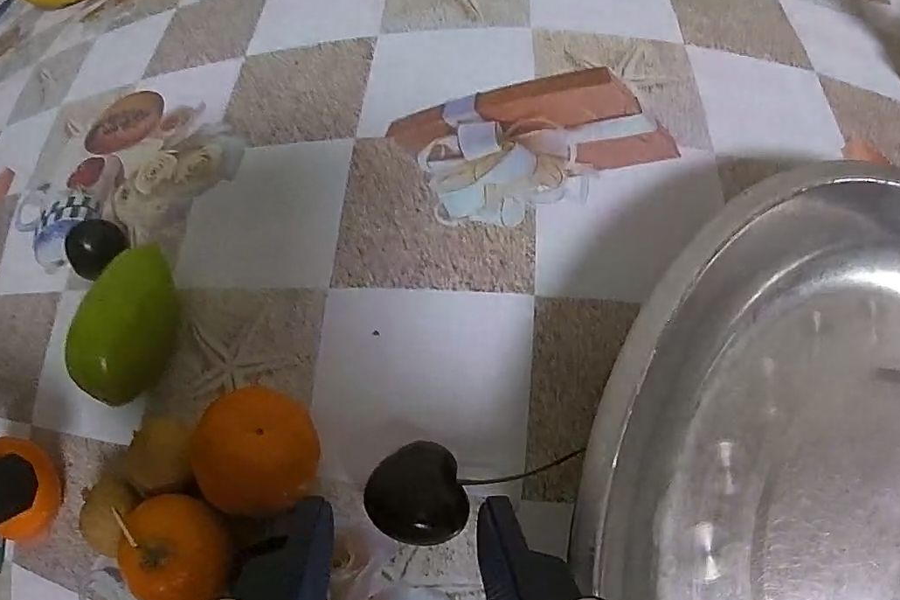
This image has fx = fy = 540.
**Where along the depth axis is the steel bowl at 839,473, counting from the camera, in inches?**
Close to 4.9 in.

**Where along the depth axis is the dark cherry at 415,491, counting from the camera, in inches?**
Close to 5.3 in.

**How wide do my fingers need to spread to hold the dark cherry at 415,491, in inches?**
Roughly 1.1 in.

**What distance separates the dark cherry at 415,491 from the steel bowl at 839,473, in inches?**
About 5.3 in, straight-line.

